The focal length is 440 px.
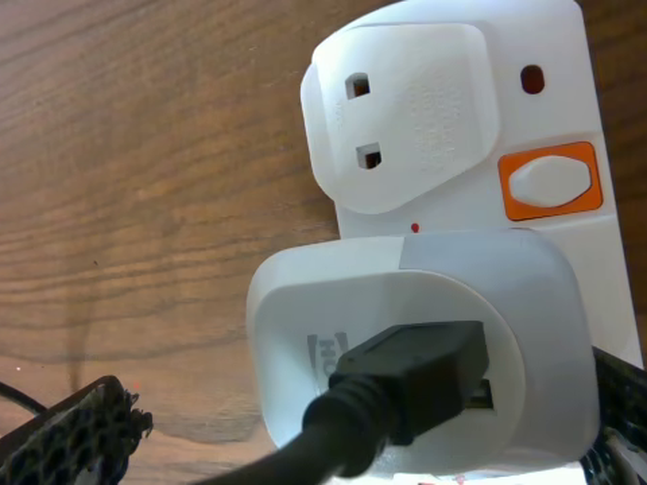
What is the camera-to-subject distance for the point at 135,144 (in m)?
0.184

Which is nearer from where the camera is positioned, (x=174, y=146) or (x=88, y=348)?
(x=174, y=146)

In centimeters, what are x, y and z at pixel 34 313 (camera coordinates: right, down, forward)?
(-14.5, 3.6, 22.1)

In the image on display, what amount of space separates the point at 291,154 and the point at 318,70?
0.042 meters

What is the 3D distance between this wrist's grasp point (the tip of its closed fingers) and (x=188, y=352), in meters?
0.102

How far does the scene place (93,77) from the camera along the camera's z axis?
0.633 ft

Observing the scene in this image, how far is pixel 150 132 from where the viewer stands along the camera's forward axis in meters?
0.181

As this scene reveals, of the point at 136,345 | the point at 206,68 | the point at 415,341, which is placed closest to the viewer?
the point at 415,341

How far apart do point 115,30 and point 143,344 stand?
5.30 inches

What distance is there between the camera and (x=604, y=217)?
9.6 centimetres

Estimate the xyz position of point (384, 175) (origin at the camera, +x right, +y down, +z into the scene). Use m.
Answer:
(0.015, -0.016, 0.108)

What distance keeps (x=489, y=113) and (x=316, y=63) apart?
4.7cm

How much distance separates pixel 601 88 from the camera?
11.0 centimetres

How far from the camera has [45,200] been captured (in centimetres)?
21.2

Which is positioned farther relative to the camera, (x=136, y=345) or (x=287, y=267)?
(x=136, y=345)

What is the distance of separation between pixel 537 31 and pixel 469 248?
56mm

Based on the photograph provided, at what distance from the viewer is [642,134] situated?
107 mm

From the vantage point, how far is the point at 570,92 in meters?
0.095

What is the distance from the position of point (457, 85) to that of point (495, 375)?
0.211 feet

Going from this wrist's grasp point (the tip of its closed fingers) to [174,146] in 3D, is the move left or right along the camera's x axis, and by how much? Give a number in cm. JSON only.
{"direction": "left", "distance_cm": 6.1}

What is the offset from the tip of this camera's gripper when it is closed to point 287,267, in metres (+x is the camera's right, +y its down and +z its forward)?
(-0.009, -0.029, -0.004)

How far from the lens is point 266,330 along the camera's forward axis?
0.301ft

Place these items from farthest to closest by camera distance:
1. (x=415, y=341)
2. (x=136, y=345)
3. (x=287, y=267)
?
1. (x=136, y=345)
2. (x=287, y=267)
3. (x=415, y=341)

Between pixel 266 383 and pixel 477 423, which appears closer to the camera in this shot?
pixel 477 423

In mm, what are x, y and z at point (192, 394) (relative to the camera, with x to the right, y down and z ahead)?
(-53, 62, 179)

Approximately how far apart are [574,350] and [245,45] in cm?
14.3

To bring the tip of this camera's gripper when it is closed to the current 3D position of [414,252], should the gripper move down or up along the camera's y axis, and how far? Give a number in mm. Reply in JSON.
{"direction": "up", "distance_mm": 33}
